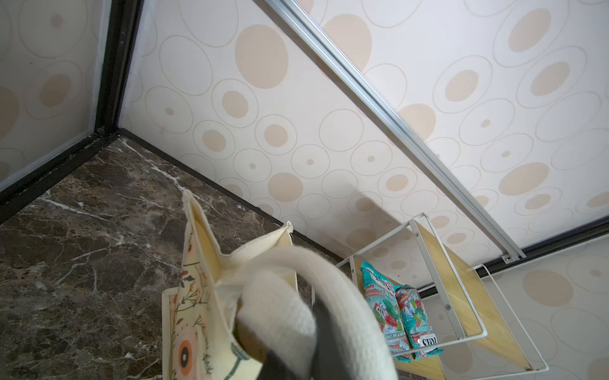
Is the distance from the camera to the point at (520, 241) smaller than the distance from the camera to the point at (279, 52)? Reply YES or NO.

NO

Can you tell me whether the point at (140, 81) or the point at (425, 41) is closer to the camera? Answer in a sentence.

From the camera's viewpoint, the closer of the point at (140, 81) and the point at (425, 41) is the point at (425, 41).

Find the distance between the point at (462, 123) and the point at (140, 81). A rough figure will do. Answer in a sentence.

The point at (140, 81) lies at a distance from the point at (462, 123) of about 28 inches.

how far the point at (347, 64) from the point at (425, 41)
A rough figure will do. Answer in a sentence.

A straight line from the point at (347, 64) to the point at (425, 41) would be 6 inches long.

Judge whether the point at (462, 123) lies more than 50 inches away from the camera. Reply YES or NO.

NO

Which is nearer to the camera, would you say: the point at (347, 64) or the point at (214, 131)? Answer in a sentence.

Of the point at (347, 64) and the point at (214, 131), the lower depth value goes to the point at (347, 64).

